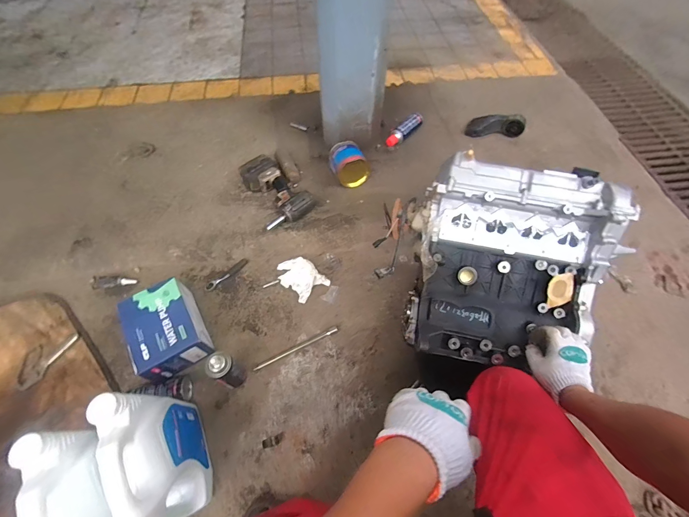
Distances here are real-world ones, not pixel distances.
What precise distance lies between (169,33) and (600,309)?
7.624 ft

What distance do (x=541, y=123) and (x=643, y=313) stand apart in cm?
82.2

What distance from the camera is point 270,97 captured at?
1.377 metres

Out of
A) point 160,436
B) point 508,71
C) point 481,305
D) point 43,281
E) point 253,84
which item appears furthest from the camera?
point 508,71

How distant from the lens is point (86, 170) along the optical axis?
114.7 cm

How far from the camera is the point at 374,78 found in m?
0.981

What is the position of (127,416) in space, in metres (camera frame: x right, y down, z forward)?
(-0.387, 0.283, 0.561)

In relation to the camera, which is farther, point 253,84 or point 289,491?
point 253,84

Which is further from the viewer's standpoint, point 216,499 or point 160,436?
point 216,499

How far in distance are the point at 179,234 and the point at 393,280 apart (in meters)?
0.714

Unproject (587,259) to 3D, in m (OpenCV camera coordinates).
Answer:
(0.506, 0.002, 0.655)

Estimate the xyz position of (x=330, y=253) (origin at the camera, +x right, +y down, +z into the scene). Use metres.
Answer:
(-0.046, -0.015, 1.041)

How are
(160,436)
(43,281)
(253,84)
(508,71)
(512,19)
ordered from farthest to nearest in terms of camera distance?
(512,19), (508,71), (253,84), (43,281), (160,436)

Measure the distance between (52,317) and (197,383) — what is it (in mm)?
487

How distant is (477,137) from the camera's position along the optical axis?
4.125ft

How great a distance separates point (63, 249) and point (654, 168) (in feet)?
7.113

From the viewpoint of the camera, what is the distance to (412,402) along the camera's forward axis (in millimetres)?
368

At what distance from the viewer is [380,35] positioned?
900 mm

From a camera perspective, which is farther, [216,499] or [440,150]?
[440,150]

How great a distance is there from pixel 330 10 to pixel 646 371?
1.291 meters

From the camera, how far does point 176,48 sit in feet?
5.264

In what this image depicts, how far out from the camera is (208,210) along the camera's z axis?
1.051m

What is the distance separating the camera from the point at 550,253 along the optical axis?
0.671m
